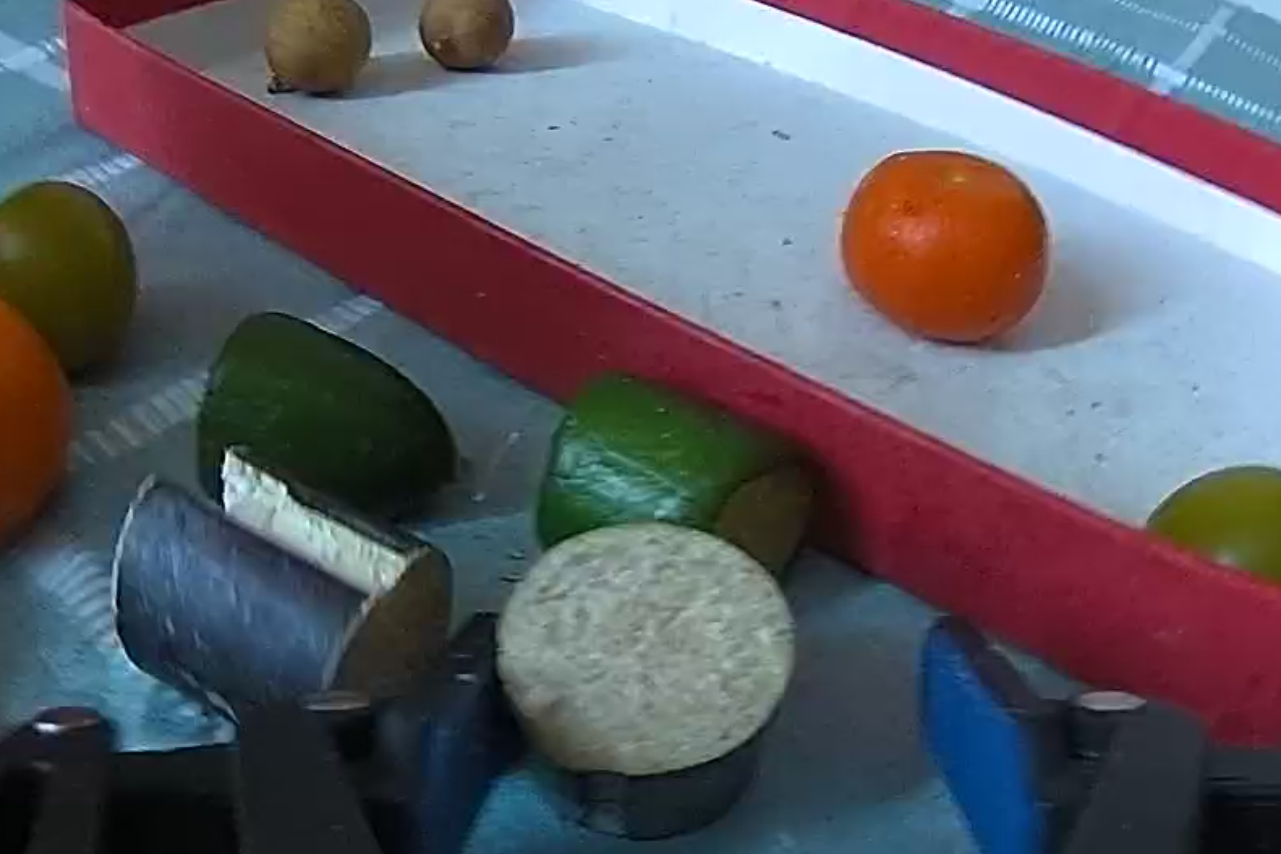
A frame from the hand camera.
1. Drawing a vertical divider line midway between the green fruit at (1247,527) and the tangerine at (944,243), which side of it is the tangerine at (944,243) on, left or right? Format: JSON
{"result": "left"}
2. Seen from the camera, which direction should I sweep my arm to get from the tangerine at (944,243) over to the green fruit at (1247,527): right or left? Format: JSON
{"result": "right"}
